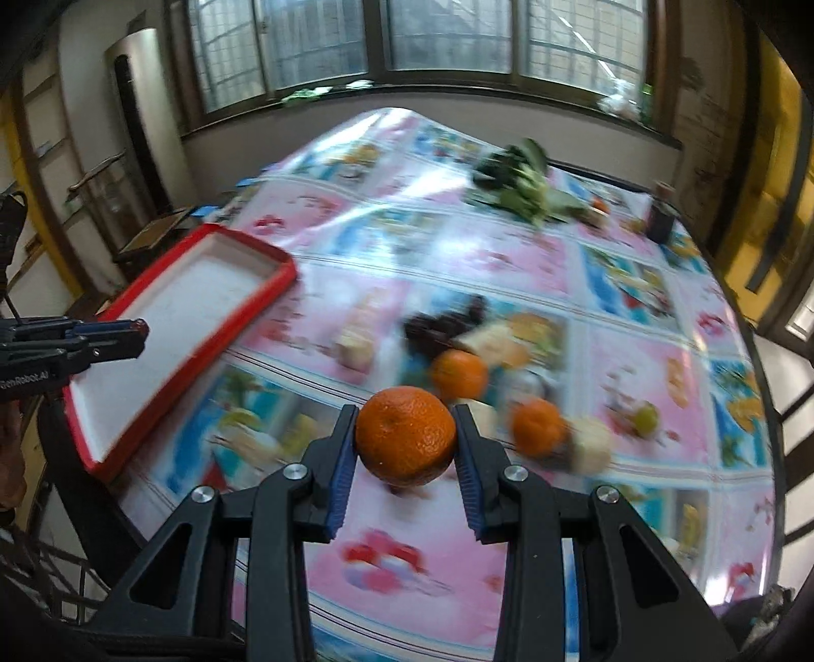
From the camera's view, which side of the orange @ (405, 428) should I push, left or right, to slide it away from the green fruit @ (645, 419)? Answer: right
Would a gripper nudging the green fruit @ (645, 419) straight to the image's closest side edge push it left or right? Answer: right
